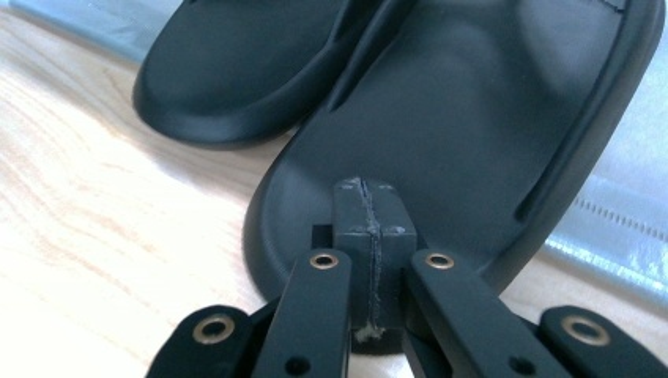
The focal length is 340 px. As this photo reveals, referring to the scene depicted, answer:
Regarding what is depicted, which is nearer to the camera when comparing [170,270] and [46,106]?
[170,270]

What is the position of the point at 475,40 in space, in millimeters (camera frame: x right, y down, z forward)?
(54, -56, 129)

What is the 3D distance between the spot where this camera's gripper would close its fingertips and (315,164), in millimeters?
23

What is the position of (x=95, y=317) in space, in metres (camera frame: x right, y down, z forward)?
(-0.096, 0.052, 0.137)

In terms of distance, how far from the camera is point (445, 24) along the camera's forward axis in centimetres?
13.8

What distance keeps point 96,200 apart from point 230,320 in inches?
5.58

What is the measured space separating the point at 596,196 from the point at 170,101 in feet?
0.593

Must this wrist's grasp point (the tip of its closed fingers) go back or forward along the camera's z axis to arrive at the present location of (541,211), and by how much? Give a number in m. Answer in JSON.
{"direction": "back", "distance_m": 0.021}

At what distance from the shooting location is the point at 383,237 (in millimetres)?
76

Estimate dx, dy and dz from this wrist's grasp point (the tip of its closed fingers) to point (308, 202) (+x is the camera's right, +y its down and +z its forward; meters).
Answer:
(-0.017, -0.002, 0.001)

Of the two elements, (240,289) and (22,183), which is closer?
(240,289)

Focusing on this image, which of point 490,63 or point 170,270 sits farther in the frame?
point 170,270

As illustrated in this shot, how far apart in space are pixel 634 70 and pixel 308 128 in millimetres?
104

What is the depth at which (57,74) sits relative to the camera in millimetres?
205

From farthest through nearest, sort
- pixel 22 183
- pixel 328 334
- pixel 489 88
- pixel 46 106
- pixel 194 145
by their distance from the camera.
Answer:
pixel 46 106 > pixel 22 183 > pixel 194 145 > pixel 489 88 > pixel 328 334

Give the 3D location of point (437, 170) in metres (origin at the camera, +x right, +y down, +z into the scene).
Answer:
(0.032, -0.006, 0.107)

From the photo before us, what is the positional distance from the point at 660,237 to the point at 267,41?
18.1 centimetres

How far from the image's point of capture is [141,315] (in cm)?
13.6

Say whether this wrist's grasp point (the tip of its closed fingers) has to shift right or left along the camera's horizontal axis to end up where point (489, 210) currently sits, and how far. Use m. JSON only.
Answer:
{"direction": "right", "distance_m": 0.035}

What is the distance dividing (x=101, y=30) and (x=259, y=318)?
23.4 centimetres

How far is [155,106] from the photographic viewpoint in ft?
0.456

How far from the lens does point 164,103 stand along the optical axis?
5.43 inches

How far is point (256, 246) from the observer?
0.109 metres

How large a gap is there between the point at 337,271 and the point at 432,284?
0.72 inches

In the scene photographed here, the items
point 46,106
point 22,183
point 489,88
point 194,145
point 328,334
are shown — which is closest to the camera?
point 328,334

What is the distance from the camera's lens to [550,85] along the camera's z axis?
107 millimetres

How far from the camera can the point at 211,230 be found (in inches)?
5.97
